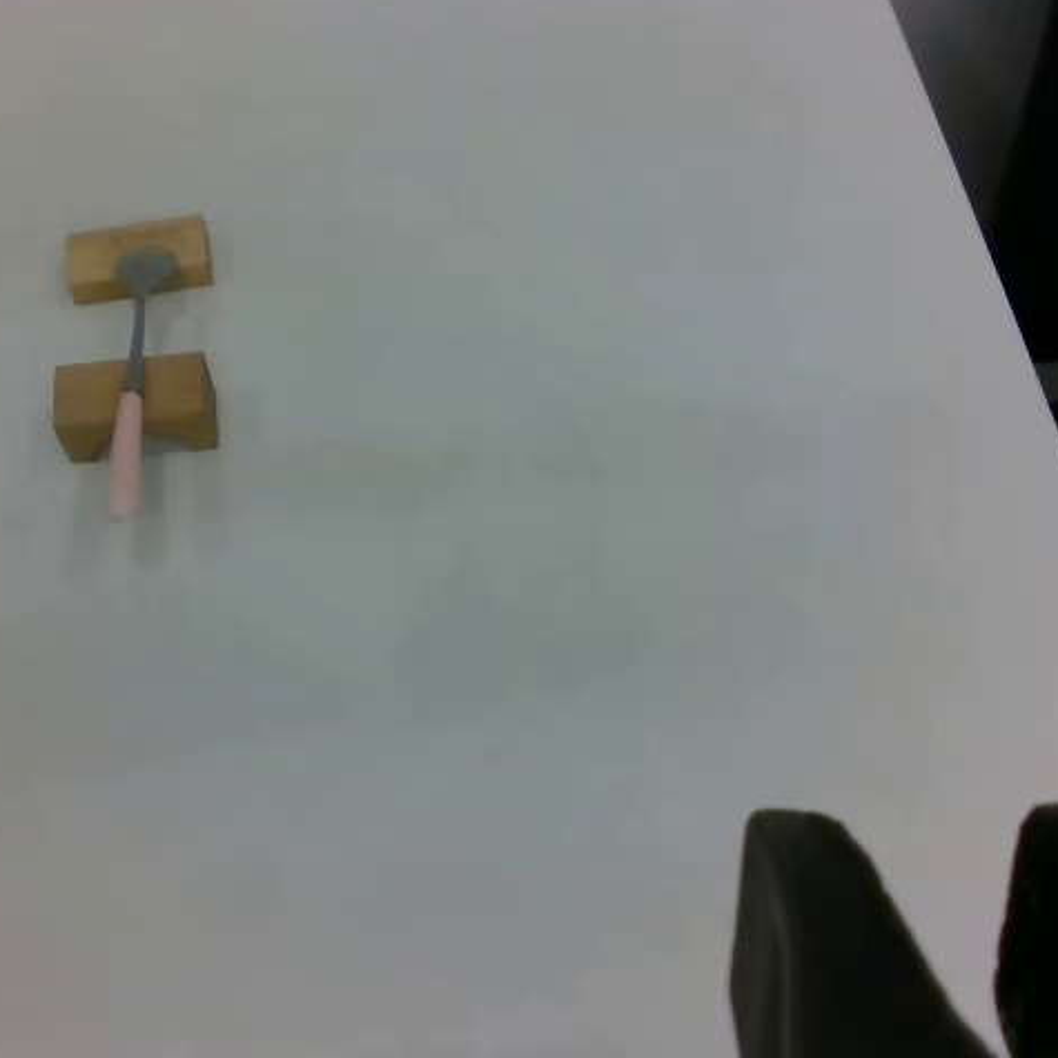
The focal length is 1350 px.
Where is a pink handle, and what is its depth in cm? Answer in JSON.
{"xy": [123, 457], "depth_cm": 49.0}
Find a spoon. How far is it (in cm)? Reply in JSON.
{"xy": [143, 268], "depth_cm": 55.0}
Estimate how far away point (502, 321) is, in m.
0.540
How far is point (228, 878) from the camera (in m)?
0.438
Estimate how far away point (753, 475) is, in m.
0.497
